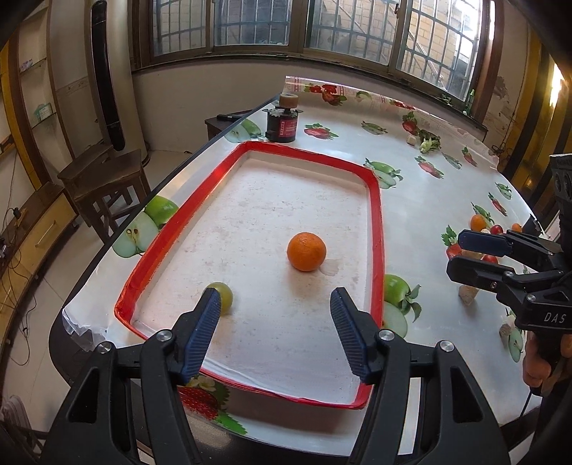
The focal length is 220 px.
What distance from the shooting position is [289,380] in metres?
0.142

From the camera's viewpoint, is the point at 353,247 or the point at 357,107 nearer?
the point at 353,247

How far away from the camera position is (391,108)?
0.534 m

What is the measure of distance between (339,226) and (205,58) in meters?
1.622

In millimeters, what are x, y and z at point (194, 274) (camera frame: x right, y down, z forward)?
(-76, 38, 197)

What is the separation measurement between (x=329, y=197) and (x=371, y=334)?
0.759 feet

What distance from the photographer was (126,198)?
1308mm

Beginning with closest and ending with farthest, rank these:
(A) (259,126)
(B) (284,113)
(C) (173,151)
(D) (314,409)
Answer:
(D) (314,409) → (B) (284,113) → (A) (259,126) → (C) (173,151)

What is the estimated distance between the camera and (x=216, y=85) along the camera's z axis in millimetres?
1286

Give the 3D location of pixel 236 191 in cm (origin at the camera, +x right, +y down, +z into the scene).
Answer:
(-5.0, -5.6, 28.1)

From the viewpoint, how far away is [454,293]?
197 mm

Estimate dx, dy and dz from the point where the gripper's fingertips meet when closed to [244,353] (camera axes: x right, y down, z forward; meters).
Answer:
(-0.023, 0.058, 0.024)

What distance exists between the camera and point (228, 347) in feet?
0.513

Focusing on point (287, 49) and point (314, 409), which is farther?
point (287, 49)

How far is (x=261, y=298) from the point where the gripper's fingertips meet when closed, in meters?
0.062

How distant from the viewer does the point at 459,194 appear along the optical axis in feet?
1.138

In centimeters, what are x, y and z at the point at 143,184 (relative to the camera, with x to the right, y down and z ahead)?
(-63.3, -24.2, 90.5)

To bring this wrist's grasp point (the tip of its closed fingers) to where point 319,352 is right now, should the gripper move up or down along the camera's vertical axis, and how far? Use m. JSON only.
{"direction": "down", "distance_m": 0.061}

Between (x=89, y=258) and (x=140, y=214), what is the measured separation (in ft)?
4.219

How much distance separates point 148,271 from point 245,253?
0.097 meters

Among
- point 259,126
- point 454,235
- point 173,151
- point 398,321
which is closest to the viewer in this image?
point 398,321

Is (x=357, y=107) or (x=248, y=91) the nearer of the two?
(x=357, y=107)

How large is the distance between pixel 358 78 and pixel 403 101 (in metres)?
0.320

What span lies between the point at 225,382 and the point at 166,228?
0.148 metres

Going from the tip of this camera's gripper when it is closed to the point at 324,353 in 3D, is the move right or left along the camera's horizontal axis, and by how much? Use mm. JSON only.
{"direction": "right", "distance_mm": 41}

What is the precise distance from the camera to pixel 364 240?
24.1 centimetres

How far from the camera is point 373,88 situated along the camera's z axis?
103.9 centimetres
